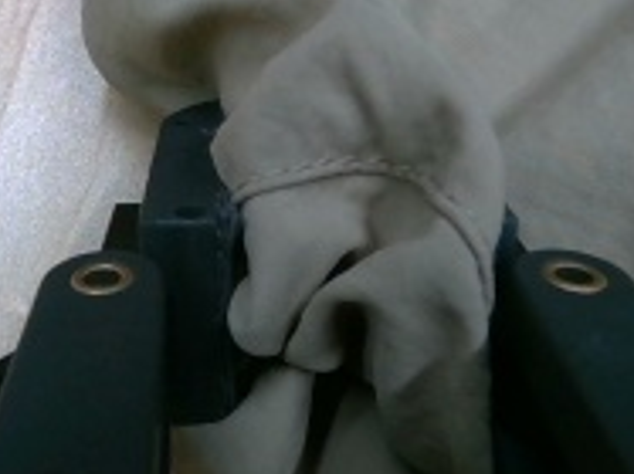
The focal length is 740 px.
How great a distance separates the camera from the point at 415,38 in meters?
0.091

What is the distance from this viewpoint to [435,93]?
0.290 feet

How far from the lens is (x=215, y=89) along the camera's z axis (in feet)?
0.334

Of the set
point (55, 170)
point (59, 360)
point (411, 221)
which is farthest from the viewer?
point (55, 170)

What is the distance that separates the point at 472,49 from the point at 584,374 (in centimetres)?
6.5

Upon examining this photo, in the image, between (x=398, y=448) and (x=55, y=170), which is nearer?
(x=398, y=448)

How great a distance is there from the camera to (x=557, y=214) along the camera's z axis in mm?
106

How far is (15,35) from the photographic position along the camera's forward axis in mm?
117

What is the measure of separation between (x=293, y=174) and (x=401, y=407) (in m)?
0.030

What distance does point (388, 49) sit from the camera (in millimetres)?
89

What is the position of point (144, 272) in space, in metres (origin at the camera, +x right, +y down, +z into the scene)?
(-0.019, 0.004, 0.078)

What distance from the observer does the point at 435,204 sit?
86 mm

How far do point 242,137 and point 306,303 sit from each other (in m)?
0.022

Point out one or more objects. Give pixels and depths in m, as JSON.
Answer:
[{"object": "garment", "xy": [361, 238], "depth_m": 0.088}]

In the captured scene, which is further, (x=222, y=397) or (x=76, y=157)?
(x=76, y=157)

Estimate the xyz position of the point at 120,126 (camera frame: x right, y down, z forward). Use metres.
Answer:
(-0.030, -0.017, 0.109)

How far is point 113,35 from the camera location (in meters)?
0.099

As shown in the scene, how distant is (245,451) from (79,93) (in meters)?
0.062
